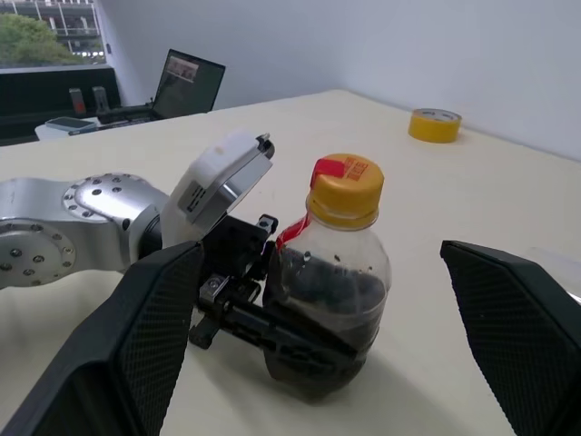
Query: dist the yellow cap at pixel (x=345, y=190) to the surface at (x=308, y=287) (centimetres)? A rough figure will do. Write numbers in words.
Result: six centimetres
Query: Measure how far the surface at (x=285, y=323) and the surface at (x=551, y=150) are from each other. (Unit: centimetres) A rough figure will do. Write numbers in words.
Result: sixty-seven centimetres
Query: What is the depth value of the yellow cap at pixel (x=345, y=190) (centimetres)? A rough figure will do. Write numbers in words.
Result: fifteen centimetres
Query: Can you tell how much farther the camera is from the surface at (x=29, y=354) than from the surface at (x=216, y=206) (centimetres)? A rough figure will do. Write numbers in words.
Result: nine centimetres
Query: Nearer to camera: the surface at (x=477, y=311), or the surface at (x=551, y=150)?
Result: the surface at (x=477, y=311)
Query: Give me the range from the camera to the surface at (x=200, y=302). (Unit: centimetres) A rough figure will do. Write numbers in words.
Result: twenty-one centimetres
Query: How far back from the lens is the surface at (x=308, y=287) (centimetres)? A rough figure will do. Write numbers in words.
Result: nineteen centimetres
